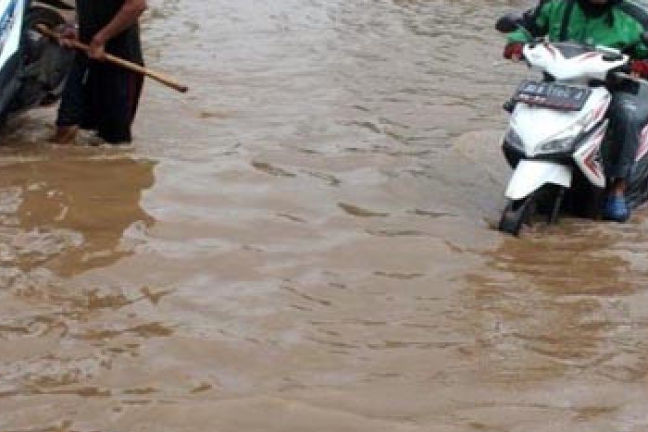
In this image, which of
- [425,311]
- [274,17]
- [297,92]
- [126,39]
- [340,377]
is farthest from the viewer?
[274,17]

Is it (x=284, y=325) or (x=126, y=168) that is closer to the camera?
(x=284, y=325)

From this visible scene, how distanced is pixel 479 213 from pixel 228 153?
4.95ft

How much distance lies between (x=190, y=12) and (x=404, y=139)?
5284mm

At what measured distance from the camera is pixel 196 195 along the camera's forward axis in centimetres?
532

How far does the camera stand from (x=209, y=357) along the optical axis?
3.47m

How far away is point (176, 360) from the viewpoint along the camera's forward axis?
342 centimetres

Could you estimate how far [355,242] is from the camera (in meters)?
4.82

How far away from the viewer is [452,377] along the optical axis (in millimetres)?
3504

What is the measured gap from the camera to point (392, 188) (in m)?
5.83

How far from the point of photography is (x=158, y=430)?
2961 millimetres

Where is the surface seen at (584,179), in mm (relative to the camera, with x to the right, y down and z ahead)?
(1286, -179, 5524)

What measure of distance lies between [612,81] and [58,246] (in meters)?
2.69

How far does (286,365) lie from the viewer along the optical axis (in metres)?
3.47

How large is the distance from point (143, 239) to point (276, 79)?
13.5ft

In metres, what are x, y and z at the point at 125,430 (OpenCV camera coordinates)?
(-0.53, 0.57, 2.94)

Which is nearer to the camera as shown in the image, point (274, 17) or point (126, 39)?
point (126, 39)

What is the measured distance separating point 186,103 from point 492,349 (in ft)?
13.9

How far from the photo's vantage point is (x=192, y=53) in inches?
370

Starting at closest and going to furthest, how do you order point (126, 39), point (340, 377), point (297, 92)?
point (340, 377) < point (126, 39) < point (297, 92)

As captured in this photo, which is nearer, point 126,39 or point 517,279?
point 517,279

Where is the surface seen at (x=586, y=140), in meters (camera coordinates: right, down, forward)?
(1.21, -0.35, 5.17)

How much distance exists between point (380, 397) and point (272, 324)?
63 centimetres
